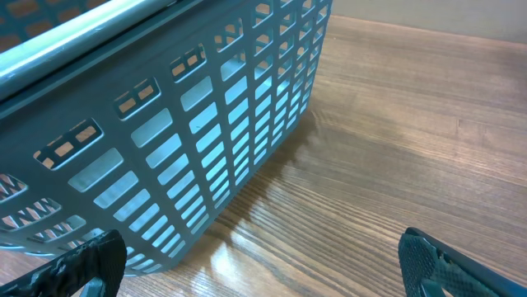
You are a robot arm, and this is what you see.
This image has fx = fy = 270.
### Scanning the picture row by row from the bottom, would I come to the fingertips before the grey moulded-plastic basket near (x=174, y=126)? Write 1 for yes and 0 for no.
1

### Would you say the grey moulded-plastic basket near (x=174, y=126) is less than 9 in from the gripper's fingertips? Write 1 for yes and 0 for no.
1

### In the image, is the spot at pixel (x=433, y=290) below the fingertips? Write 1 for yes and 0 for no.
1

